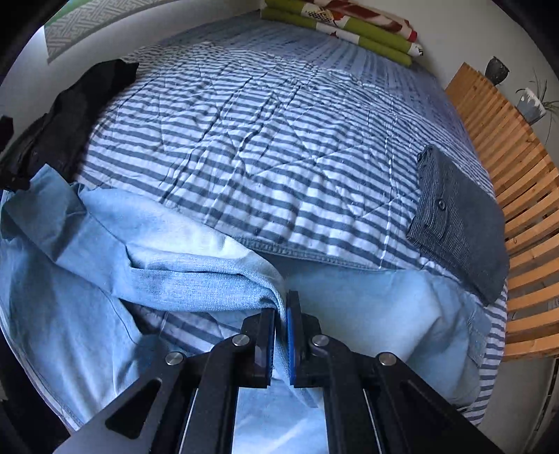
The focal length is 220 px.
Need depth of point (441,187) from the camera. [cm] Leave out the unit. 25.6
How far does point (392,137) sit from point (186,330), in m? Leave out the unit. 0.464
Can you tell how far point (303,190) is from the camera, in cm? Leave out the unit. 27.2
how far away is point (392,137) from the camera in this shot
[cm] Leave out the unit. 35.6
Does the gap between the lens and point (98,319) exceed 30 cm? no
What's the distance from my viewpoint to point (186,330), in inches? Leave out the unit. 7.2
